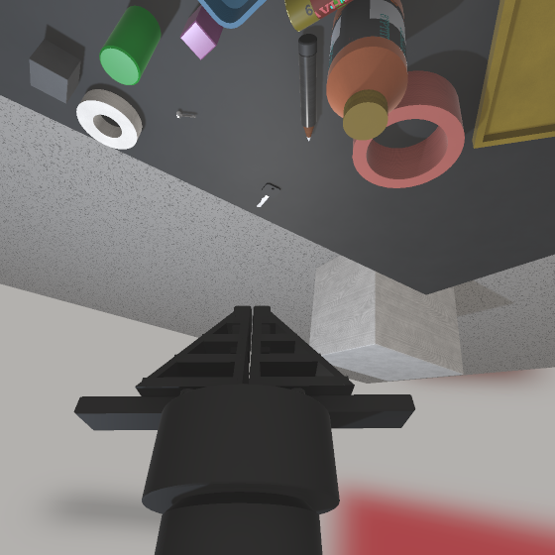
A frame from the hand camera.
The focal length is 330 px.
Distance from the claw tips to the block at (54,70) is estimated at 34.3 cm.
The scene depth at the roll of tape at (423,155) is 36.3 cm.
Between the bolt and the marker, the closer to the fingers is the marker.
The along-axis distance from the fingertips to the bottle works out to 15.9 cm.
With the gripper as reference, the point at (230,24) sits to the left.
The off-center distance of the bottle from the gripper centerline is 7.2 cm right.
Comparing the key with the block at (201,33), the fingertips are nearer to the block.
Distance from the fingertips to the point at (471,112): 33.2 cm.
